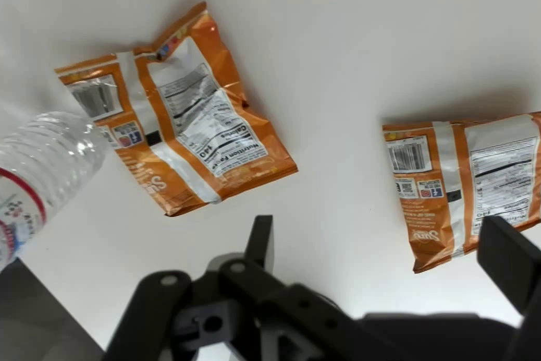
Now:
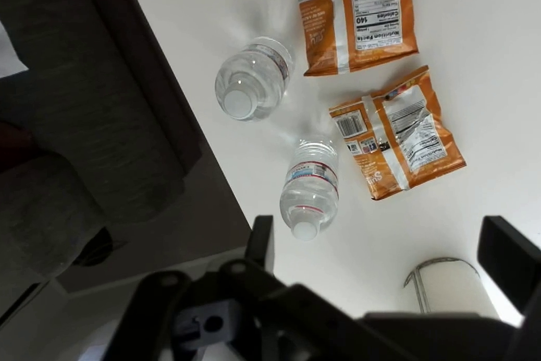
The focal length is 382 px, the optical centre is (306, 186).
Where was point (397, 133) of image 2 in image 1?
[176, 118]
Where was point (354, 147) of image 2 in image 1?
[108, 136]
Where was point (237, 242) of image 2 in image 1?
hidden
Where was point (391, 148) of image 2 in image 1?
[164, 141]
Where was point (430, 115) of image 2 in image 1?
[220, 90]
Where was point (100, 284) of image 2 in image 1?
out of view
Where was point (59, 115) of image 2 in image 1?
out of view
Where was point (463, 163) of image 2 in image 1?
[294, 167]
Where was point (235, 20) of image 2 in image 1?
out of view
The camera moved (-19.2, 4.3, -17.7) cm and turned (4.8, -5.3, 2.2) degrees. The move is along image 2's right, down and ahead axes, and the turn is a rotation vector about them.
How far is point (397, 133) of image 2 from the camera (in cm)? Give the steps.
In image 1: (176, 118)
Lens distortion: small
Corrected for the turn = (176, 118) rotated by (-4.8, 5.3, -2.2) degrees = (214, 156)
Parallax in x = 214 - 397 = -183 px
Pixels from centre = 214 - 306 = -92 px
Depth = (focal length · move right - pixels from centre · move ahead) / parallax = (382 · (-19.2) - (-92) · (-17.7)) / (-183) = (-7334.4 - 1628.4) / (-183) = -8962.8 / (-183) = 49.0 cm
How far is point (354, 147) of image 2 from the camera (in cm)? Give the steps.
In image 1: (108, 136)
Lens distortion: small
Corrected for the turn = (108, 136) rotated by (-4.8, 5.3, -2.2) degrees = (151, 176)
Parallax in x = 151 - 354 = -203 px
Pixels from centre = 151 - 306 = -155 px
Depth = (focal length · move right - pixels from centre · move ahead) / parallax = (382 · (-19.2) - (-155) · (-17.7)) / (-203) = (-7334.4 - 2743.5) / (-203) = -10077.9 / (-203) = 49.6 cm
